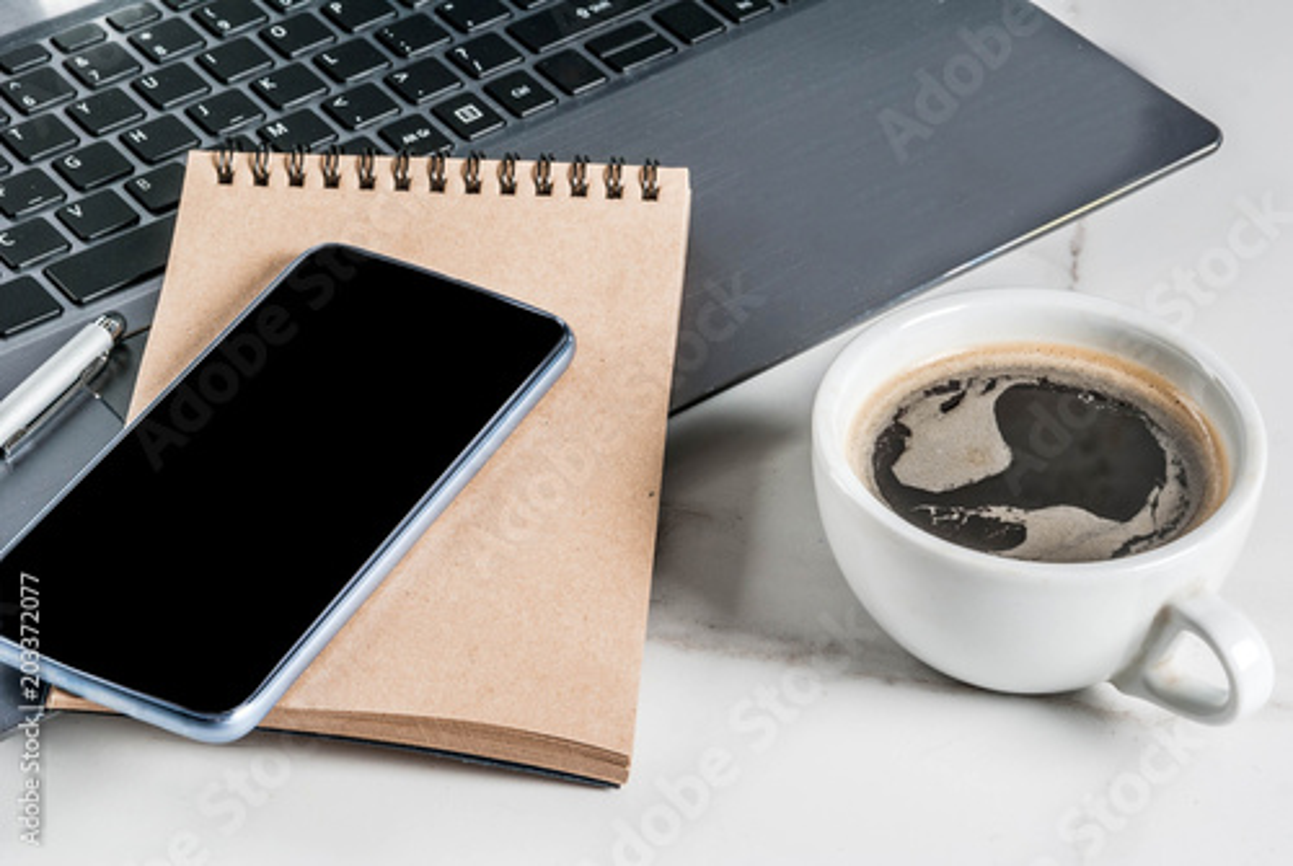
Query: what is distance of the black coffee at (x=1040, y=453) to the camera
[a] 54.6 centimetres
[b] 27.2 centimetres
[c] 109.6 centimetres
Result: a
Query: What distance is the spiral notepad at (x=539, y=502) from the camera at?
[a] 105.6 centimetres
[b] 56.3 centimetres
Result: b
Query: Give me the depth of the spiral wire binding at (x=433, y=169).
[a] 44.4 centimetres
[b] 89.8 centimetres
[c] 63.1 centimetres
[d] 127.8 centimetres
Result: c
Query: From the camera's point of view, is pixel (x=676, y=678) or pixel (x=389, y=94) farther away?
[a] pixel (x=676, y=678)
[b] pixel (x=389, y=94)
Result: b
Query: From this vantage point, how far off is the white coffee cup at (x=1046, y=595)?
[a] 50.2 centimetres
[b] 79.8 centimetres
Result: a
